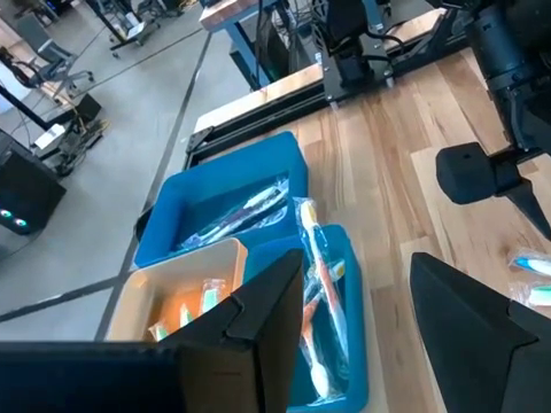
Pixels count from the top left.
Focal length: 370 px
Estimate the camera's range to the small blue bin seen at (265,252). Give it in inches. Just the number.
17.5
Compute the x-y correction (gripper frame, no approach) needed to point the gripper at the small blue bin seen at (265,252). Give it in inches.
3.2 to the left, 5.7 down
